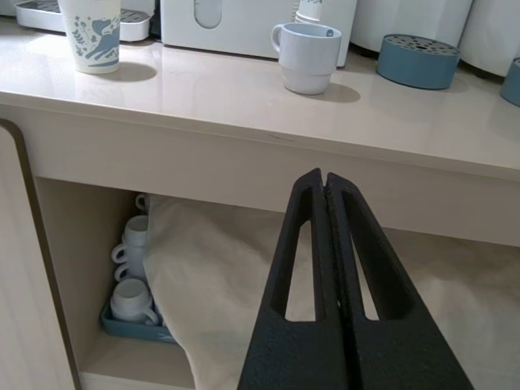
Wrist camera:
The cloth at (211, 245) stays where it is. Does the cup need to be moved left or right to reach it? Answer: left
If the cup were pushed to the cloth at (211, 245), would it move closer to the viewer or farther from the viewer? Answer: farther
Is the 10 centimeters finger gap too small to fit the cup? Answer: no
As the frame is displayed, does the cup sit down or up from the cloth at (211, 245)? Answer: up
